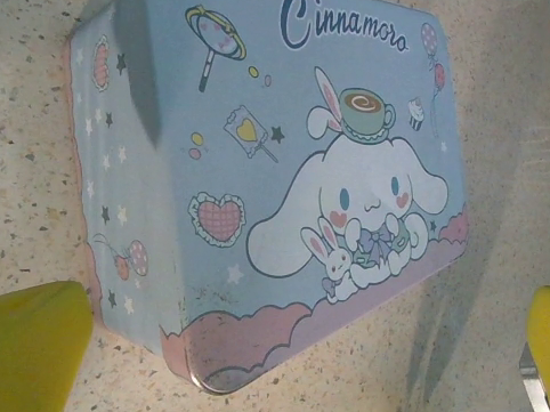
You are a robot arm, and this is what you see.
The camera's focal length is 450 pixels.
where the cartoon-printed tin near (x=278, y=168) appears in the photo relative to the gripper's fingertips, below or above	Above.
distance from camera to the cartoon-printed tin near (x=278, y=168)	14.6 cm.
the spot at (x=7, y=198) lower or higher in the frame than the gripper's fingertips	Higher.
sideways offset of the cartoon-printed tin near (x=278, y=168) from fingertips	1.0 cm to the left.
